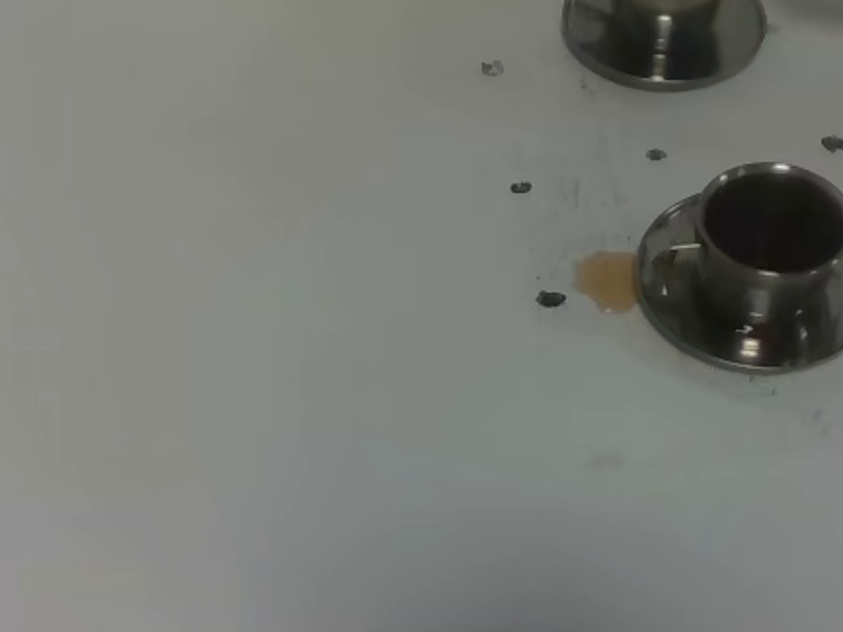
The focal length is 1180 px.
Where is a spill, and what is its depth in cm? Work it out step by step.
Location: (605, 272)
Edge pixels: (576, 281), (633, 281)
Size in pixels = 633 - 576 = 57 px
Physical size ~ 2.2 cm
Depth = focal length * physical size / size in pixels = 1180 * 2.2 / 57 = 45.5 cm
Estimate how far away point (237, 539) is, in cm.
39.0
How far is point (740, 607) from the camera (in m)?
0.381
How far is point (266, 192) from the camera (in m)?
0.483
